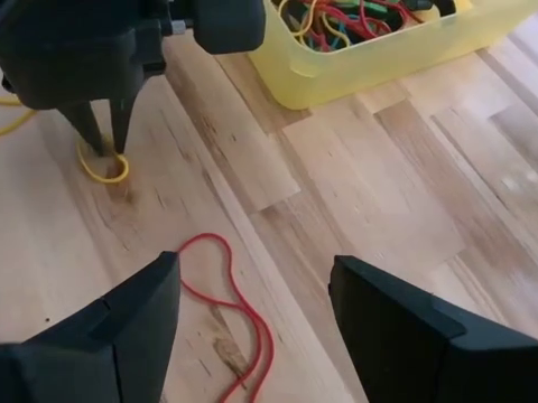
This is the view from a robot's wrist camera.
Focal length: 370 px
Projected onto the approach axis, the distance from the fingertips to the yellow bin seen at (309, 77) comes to 15.0 centimetres.
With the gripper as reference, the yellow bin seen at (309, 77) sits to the right.
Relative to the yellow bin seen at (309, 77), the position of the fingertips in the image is lower.
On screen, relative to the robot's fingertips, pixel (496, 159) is higher.
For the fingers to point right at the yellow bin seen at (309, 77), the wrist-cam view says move up.
